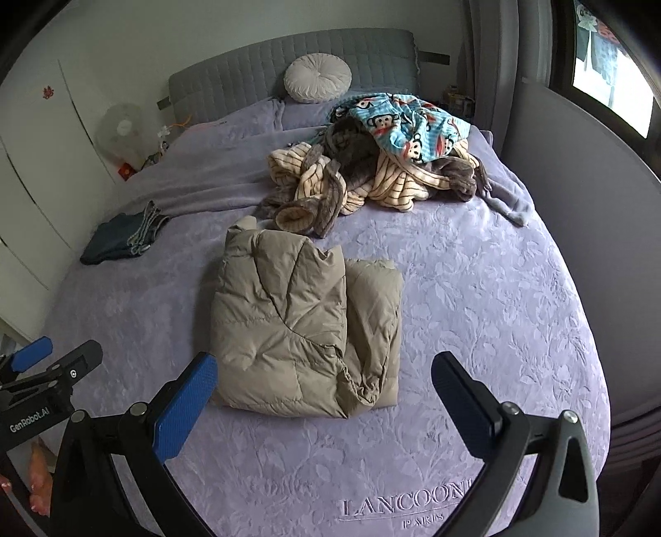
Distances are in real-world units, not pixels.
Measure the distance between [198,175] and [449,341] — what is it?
987 millimetres

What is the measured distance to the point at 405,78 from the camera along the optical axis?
111.8cm

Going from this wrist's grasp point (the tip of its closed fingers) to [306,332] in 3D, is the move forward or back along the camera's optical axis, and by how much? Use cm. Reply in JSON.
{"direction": "forward", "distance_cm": 20.6}

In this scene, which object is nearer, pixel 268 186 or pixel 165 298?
pixel 165 298

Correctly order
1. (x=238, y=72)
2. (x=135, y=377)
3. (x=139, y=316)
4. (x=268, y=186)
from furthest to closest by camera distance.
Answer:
1. (x=238, y=72)
2. (x=268, y=186)
3. (x=139, y=316)
4. (x=135, y=377)

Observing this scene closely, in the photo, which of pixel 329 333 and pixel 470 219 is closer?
pixel 329 333

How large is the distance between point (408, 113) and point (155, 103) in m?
2.002

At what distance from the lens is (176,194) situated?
778 mm

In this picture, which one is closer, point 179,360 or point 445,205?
point 179,360

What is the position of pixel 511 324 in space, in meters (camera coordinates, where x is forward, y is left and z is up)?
(0.367, -0.345, -0.078)

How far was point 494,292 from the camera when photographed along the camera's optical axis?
412mm

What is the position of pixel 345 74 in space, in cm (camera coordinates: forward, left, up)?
(101.9, -12.0, 111.5)

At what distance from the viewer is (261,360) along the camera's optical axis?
329 millimetres

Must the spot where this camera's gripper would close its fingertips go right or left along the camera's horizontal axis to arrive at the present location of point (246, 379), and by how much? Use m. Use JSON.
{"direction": "left", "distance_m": 0.107}

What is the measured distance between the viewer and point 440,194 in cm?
59.2

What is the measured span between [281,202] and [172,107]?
5.258 ft

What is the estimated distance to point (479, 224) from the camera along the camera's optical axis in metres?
0.514

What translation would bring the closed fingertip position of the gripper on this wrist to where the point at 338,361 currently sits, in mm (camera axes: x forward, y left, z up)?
(191, -19, -67)

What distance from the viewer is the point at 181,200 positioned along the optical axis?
750mm

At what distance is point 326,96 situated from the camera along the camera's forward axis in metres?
1.062

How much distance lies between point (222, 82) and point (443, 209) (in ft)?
5.008

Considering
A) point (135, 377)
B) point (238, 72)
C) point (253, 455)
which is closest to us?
point (253, 455)

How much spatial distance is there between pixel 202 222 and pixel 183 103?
1.283m

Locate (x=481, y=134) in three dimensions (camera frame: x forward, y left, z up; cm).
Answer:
(67.9, -57.9, 53.9)

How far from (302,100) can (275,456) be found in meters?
1.461

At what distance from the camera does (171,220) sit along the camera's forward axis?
72.6 centimetres

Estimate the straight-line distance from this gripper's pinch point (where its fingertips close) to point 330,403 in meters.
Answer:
0.211
